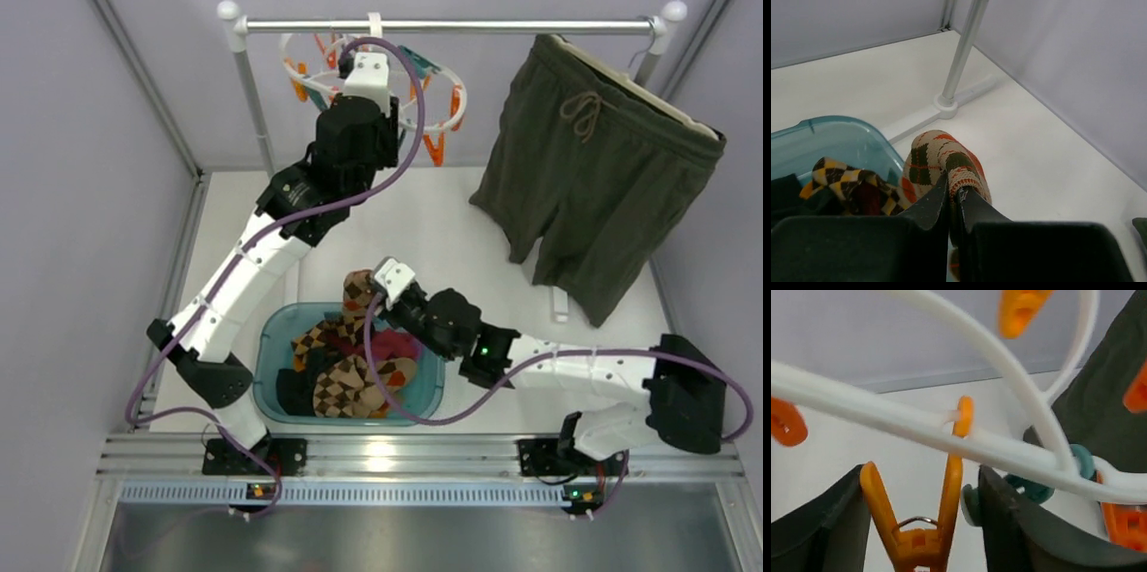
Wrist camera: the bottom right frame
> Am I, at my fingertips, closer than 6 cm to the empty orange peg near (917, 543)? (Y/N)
Y.
